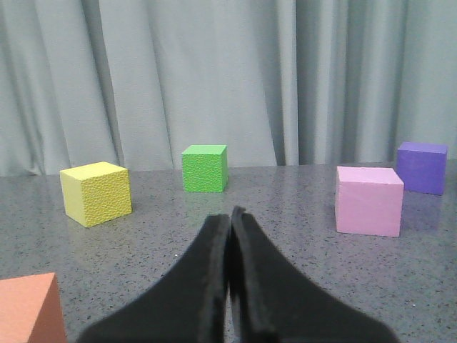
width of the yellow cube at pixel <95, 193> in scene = 3 inches
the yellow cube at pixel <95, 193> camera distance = 16 inches
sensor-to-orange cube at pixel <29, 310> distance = 7 inches
